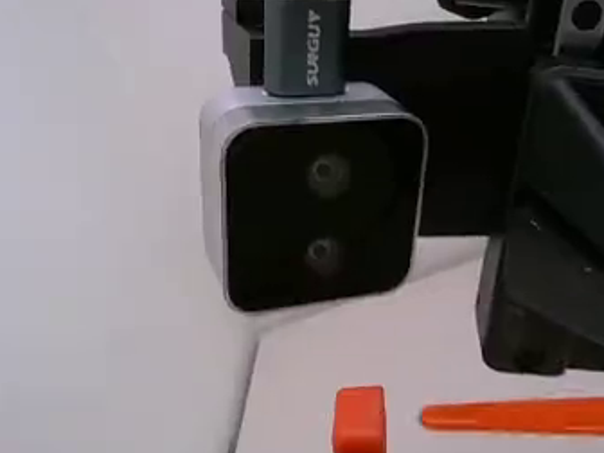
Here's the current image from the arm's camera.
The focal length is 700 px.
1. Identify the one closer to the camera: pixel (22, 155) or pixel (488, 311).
Pixel (488, 311).
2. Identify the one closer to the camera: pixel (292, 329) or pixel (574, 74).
Pixel (574, 74).
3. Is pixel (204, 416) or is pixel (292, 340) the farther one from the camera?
Pixel (292, 340).
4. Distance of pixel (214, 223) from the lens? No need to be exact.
14 centimetres.
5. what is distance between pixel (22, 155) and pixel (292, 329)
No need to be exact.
46 centimetres.
